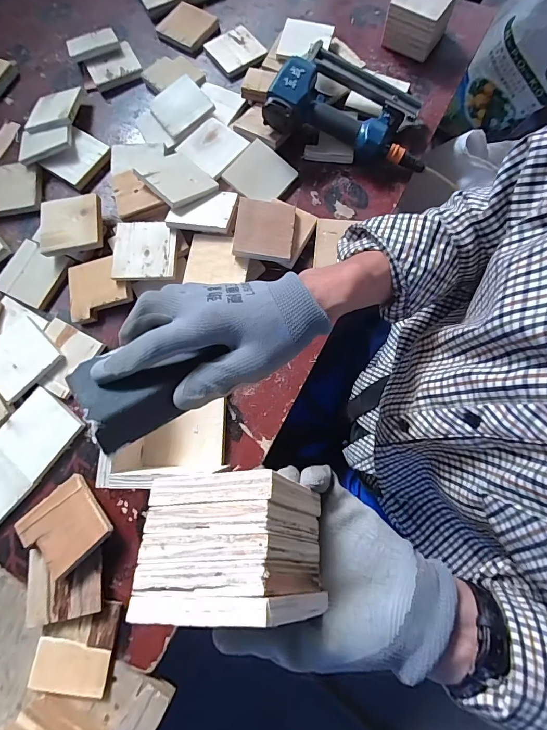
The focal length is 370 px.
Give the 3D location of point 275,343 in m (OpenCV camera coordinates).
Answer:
(0.003, -0.018, 0.268)

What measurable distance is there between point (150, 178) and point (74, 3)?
51.4cm

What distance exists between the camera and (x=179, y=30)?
0.618 m

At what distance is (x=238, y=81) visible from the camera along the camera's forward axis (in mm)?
617

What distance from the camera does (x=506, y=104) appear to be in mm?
952

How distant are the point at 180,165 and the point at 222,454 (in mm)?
436

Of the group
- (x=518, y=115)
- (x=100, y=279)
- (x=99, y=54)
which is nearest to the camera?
(x=100, y=279)

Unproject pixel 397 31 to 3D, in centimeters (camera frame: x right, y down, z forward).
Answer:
(22.0, -58.9, 56.2)

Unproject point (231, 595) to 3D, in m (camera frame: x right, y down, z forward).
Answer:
(-0.020, 0.118, 0.214)

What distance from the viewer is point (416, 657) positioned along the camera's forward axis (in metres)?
0.254

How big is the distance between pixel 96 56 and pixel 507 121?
110.8 centimetres

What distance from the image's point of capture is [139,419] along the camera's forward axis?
27.9 centimetres

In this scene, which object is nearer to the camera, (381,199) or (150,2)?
(381,199)

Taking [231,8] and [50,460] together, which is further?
[231,8]

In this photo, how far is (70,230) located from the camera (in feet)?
1.794

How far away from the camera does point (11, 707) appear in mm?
495

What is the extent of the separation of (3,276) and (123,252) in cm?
20.4

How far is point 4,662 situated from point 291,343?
538 millimetres

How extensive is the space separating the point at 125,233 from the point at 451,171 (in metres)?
0.607

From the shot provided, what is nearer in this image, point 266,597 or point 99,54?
point 266,597

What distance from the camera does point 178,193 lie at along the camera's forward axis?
52.4 cm

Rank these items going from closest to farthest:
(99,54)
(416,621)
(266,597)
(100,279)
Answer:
(266,597) → (416,621) → (100,279) → (99,54)

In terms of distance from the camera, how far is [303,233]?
1.751 ft
